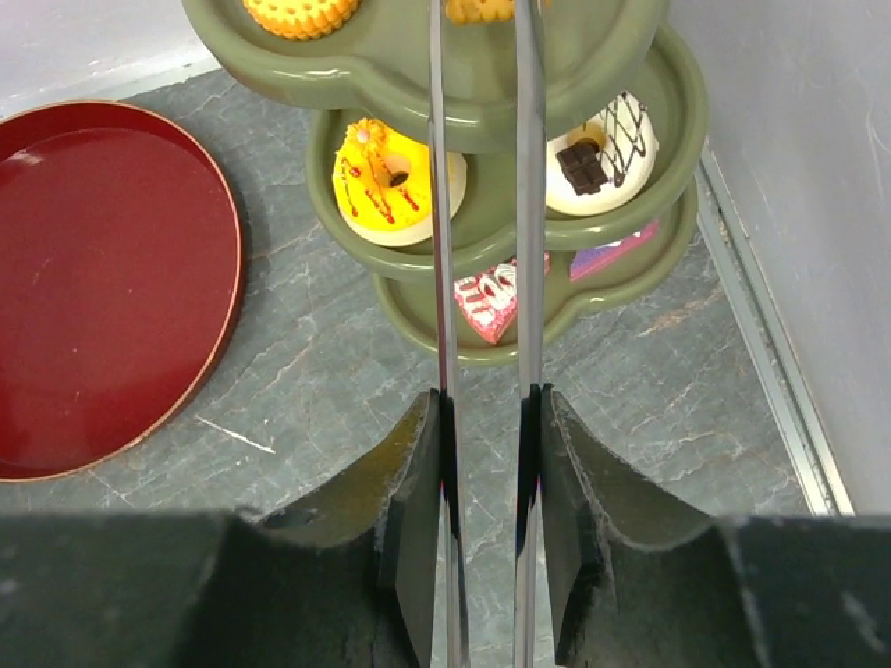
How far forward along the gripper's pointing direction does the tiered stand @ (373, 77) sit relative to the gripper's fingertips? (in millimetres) 115 mm
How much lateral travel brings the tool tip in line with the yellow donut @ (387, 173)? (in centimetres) 5.5 cm to the left
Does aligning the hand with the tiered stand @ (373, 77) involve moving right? no
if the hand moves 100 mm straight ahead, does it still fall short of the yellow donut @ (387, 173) yes
